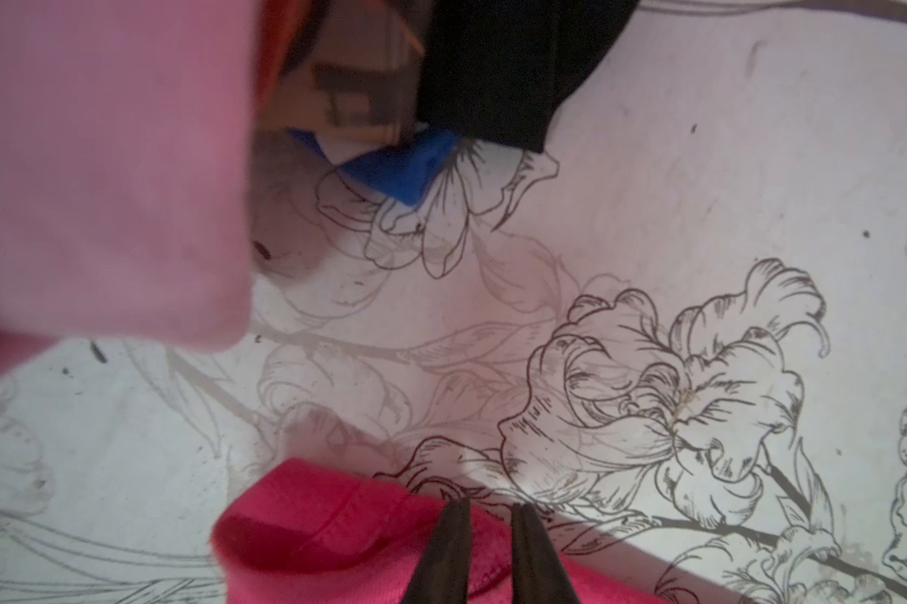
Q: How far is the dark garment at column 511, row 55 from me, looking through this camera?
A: 3 inches
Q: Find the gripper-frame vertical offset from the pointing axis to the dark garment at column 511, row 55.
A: up by 4 inches
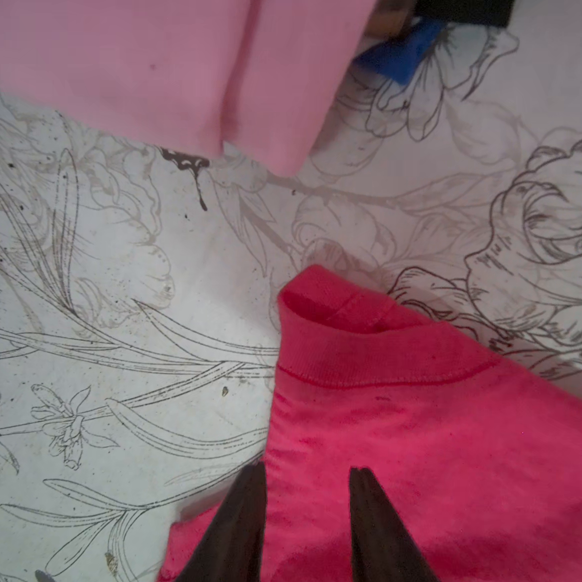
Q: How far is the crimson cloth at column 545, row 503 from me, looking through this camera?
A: 5 inches
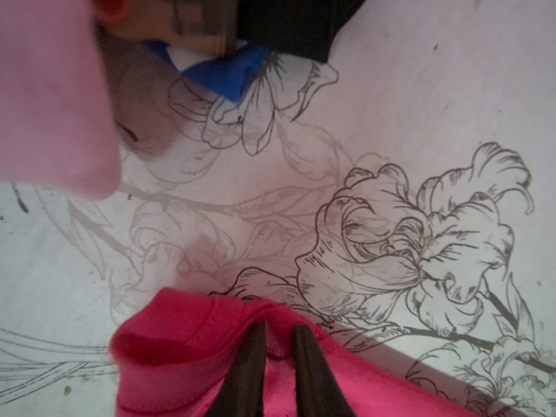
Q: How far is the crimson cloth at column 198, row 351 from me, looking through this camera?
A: 3 inches
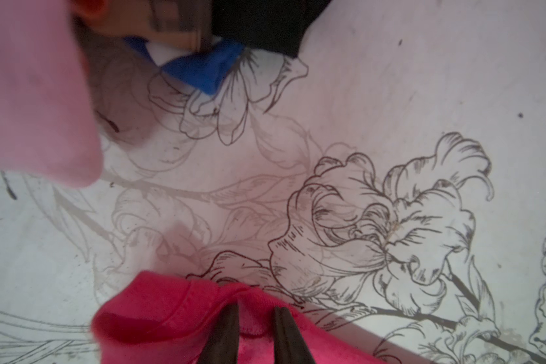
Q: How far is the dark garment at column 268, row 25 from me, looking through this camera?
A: 3 inches
